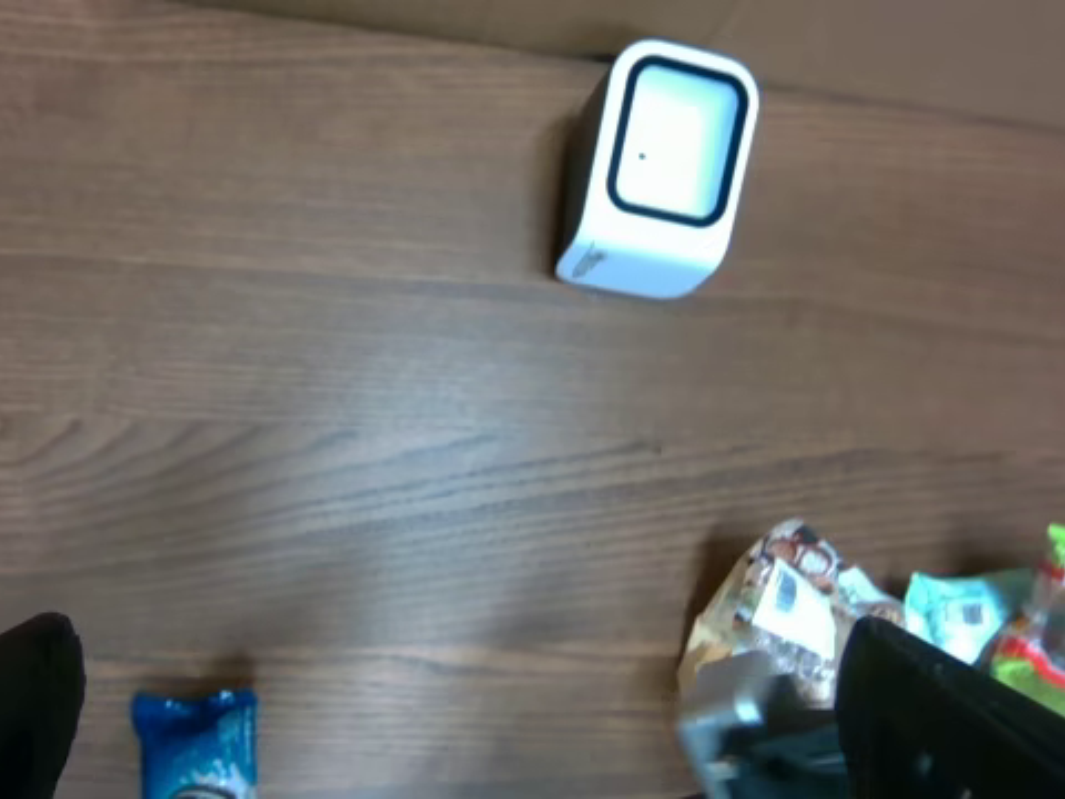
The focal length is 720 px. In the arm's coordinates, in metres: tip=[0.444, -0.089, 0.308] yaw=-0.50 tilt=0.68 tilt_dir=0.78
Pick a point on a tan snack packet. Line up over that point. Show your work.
Tan snack packet: at (777, 611)
Spot straight below the gripper: (320, 565)
Offset right in the image ≈ 0.247 m
Offset up in the image ≈ -0.023 m
Image right, in the arm's axes = (cos(yaw), sin(yaw)) = (cos(-0.50), sin(-0.50)) = (0.878, -0.479)
Image up, in the arm's axes = (-sin(yaw), cos(yaw)) = (0.479, 0.878)
Move = offset right * image right + offset up * image up = 0.247 * (0.878, -0.479) + (-0.023) * (0.479, 0.878) = (0.206, -0.139) m
Goal = tip + move = (0.444, -0.089) + (0.206, -0.139) = (0.650, -0.228) m
Distance to move = sqrt(0.206^2 + (-0.139)^2) = 0.249 m
Already lined up (within 0.02 m)? 0.249 >= 0.02, so no
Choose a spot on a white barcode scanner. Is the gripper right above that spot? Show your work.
White barcode scanner: at (660, 140)
Spot straight below the gripper: (320, 565)
Offset right in the image ≈ 0.169 m
Offset up in the image ≈ 0.230 m
Image right, in the arm's axes = (cos(yaw), sin(yaw)) = (cos(-0.50), sin(-0.50)) = (0.878, -0.479)
Image up, in the arm's axes = (-sin(yaw), cos(yaw)) = (0.479, 0.878)
Move = offset right * image right + offset up * image up = 0.169 * (0.878, -0.479) + 0.230 * (0.479, 0.878) = (0.259, 0.121) m
Goal = tip + move = (0.444, -0.089) + (0.259, 0.121) = (0.703, 0.032) m
Distance to move = sqrt(0.259^2 + 0.121^2) = 0.286 m
Lined up (within 0.02 m)? 0.286 >= 0.02, so no
